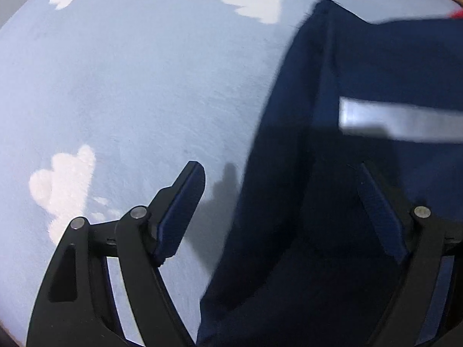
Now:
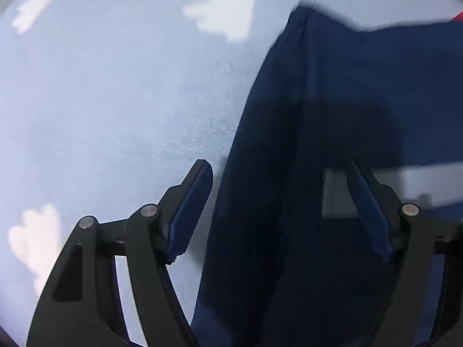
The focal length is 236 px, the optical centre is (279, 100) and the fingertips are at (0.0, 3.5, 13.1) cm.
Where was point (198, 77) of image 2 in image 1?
[230, 53]
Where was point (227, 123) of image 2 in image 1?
[258, 88]
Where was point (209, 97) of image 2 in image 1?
[241, 69]
